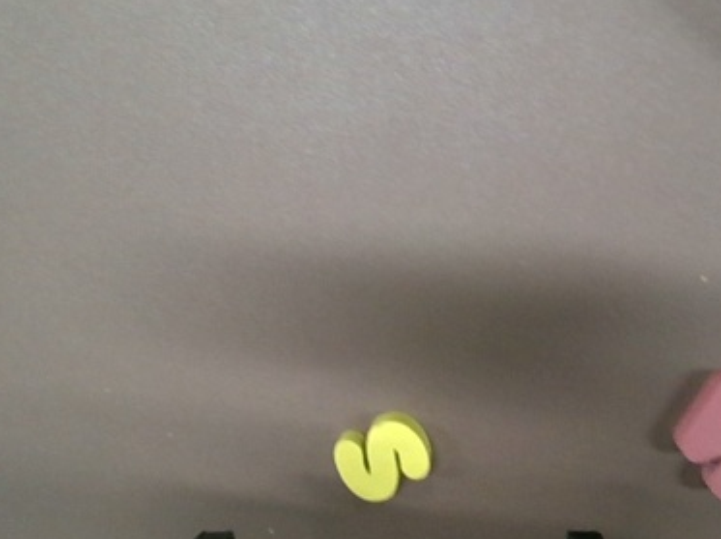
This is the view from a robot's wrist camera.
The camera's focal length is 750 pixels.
1. What's the distance to the point at (x=600, y=122) from the camera position?
Approximately 18.6 centimeters.
2. Tell me the distance from the viewpoint to the point at (x=706, y=449).
Roughly 18.6 centimeters.
3. Determine the distance from the point at (x=447, y=91) to the point at (x=26, y=474).
Around 16.0 centimeters.
4. Quick one: depth of the point at (x=447, y=91)?
The depth is 19.0 centimeters.
